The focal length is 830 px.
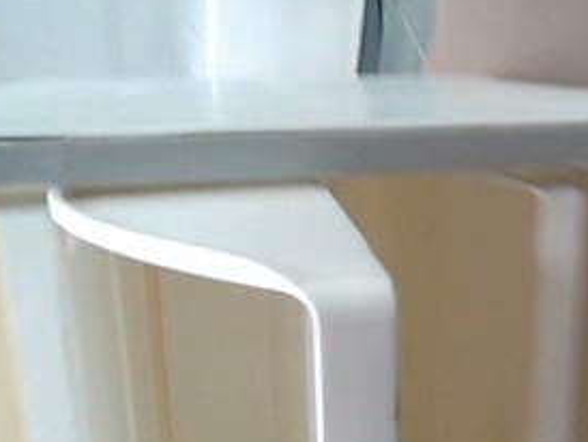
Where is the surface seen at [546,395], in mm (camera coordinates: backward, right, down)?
(-221, 70, 48)

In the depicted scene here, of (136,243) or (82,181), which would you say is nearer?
(136,243)

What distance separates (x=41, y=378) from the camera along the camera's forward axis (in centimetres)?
22.9

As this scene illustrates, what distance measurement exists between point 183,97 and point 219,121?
9.5 cm

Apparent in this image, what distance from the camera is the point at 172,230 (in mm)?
158

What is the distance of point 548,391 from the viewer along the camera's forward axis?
22.0 cm

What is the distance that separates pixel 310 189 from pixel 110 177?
4.2cm

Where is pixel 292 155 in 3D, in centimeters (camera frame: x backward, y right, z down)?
(-18.8, 0.0, -1.4)

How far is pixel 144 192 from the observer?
188mm

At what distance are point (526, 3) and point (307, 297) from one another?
393 mm

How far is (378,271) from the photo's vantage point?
13.3 centimetres

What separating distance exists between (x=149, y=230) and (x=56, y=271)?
0.070 m

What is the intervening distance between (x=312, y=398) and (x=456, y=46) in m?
0.361

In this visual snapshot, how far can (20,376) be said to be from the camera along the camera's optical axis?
23.1cm

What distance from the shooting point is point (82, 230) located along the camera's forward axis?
0.171m

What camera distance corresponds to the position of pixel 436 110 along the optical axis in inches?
9.11

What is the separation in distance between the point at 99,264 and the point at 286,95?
0.304 feet

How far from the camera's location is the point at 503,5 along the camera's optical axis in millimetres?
508

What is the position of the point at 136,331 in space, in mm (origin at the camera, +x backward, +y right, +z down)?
(-275, -49, 36)
